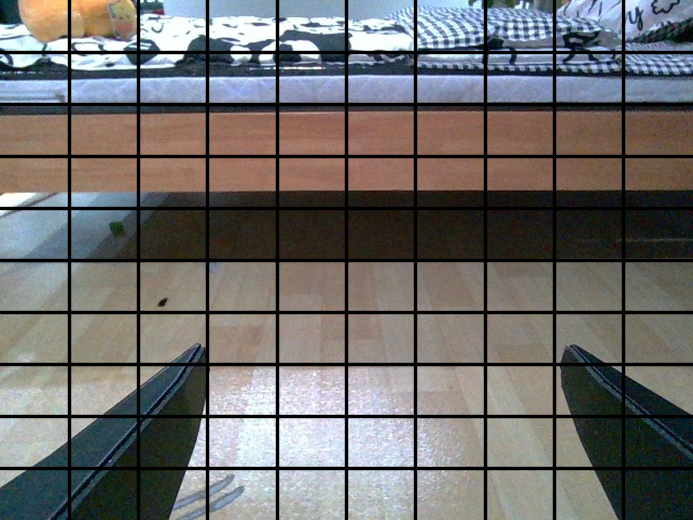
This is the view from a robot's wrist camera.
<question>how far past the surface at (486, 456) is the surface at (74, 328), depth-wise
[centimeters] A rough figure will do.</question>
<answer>I'd say 28 centimetres.</answer>
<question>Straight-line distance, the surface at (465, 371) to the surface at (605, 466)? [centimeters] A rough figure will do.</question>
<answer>Around 80 centimetres, point to point.</answer>
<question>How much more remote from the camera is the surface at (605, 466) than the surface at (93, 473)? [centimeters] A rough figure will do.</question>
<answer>It's 2 centimetres farther away.</answer>
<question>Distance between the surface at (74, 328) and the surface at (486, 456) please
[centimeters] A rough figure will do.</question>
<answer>~89 centimetres</answer>
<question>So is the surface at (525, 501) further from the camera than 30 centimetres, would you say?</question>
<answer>yes</answer>
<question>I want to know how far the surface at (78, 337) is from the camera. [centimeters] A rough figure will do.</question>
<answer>93 centimetres, roughly.</answer>
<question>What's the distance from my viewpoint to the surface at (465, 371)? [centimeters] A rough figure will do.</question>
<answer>Close to 85 centimetres.</answer>
